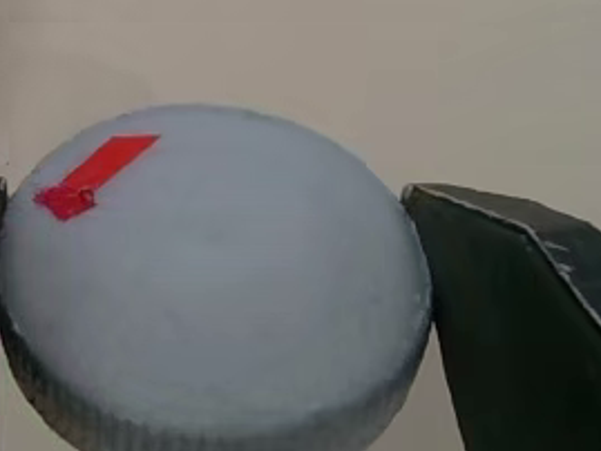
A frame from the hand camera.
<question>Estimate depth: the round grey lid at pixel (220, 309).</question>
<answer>~8.5 centimetres</answer>
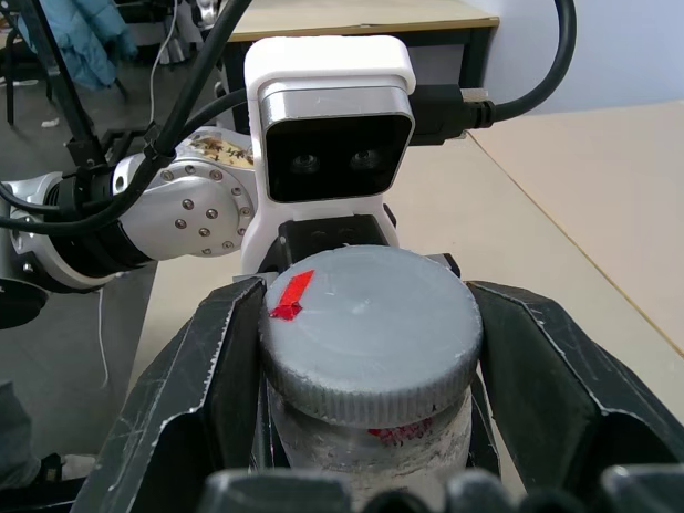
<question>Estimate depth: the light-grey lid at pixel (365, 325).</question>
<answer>~9.1 centimetres</answer>
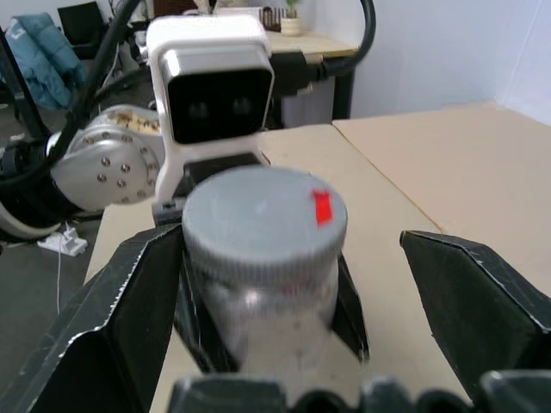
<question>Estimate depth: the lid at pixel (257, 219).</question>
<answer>~9.0 centimetres</answer>
